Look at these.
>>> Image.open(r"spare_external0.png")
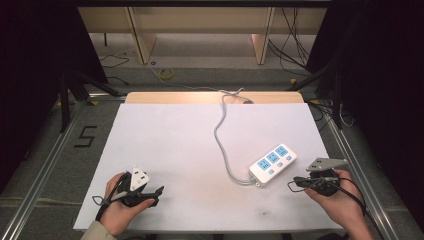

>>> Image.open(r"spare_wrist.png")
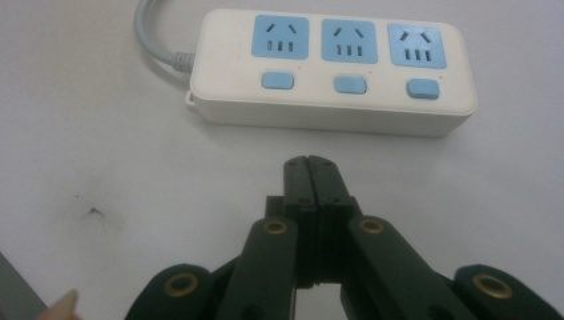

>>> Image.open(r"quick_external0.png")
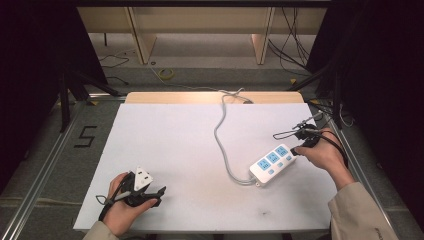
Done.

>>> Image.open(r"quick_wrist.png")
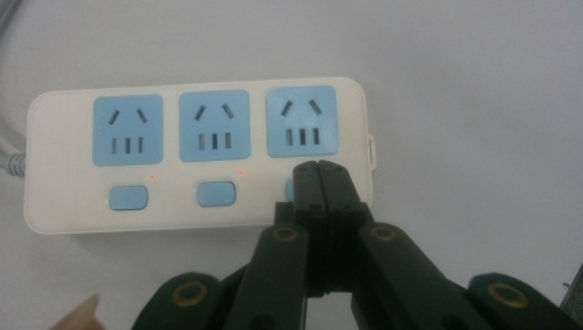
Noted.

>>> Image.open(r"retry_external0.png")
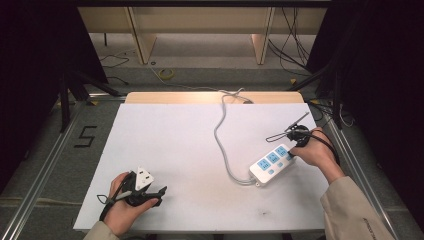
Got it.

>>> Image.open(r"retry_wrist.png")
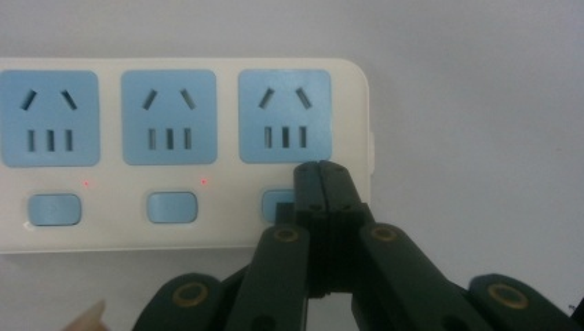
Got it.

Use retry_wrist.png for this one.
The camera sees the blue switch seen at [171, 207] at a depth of 109 millimeters.
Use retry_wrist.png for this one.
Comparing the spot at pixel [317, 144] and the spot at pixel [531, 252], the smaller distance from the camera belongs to the spot at pixel [317, 144].
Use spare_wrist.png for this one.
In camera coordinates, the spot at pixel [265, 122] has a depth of 179 millimeters.
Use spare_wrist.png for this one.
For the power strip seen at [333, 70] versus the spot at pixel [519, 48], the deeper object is the spot at pixel [519, 48].
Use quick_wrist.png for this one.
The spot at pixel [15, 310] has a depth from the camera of 164 millimeters.
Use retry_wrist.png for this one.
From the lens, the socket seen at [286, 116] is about 110 millimeters away.
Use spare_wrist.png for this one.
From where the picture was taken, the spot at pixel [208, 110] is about 170 millimeters away.
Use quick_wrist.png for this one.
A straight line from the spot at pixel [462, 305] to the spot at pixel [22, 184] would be 219 millimeters long.
